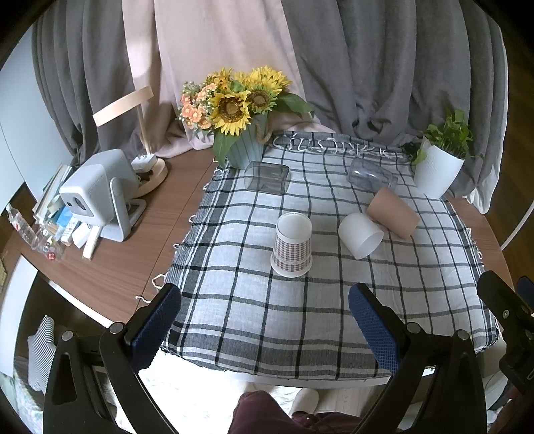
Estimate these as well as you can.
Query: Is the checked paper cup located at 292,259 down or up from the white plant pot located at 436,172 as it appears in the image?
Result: Down
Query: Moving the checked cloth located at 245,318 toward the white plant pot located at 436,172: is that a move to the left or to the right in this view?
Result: Right
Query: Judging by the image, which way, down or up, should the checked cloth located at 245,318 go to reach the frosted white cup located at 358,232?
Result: Up
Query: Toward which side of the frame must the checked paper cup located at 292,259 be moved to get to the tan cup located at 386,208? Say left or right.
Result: Right
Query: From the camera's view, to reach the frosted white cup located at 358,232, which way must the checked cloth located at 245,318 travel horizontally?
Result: Right
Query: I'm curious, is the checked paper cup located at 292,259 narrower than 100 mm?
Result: Yes
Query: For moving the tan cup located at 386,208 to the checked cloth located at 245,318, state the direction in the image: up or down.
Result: Down
